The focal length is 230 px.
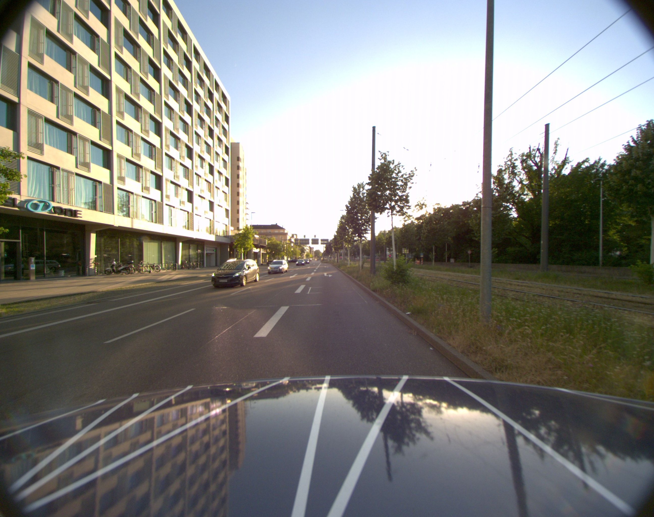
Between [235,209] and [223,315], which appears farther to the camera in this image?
[235,209]

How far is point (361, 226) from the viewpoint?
18.7m

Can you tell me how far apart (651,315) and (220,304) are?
1293cm

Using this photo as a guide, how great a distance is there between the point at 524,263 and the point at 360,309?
3366 centimetres

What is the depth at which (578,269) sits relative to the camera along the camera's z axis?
2257 cm

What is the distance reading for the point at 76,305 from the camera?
9.39 metres

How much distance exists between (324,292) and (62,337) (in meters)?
8.28

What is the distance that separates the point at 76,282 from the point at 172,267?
11661 millimetres

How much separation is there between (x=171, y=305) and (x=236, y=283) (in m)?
4.25

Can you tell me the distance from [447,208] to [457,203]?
4903 millimetres

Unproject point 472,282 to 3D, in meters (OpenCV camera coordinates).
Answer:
(8.36, 1.22, 13.31)

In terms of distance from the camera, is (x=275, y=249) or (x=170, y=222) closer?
(x=170, y=222)

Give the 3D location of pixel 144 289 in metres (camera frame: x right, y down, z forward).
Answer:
(-10.88, 1.71, 13.63)

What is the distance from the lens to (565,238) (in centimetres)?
2404

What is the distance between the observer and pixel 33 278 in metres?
15.3

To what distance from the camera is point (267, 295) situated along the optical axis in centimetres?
1090

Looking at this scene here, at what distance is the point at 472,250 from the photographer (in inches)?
1516

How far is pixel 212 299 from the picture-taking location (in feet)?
33.5

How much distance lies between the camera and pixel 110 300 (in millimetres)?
10496

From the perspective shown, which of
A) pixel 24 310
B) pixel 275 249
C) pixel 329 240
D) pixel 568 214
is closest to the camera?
pixel 24 310

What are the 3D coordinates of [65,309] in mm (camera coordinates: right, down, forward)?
(-9975, 1850, 8717)

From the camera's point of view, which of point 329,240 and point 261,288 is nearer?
point 261,288

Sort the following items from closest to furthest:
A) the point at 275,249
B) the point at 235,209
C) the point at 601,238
1. the point at 601,238
2. the point at 275,249
3. the point at 235,209
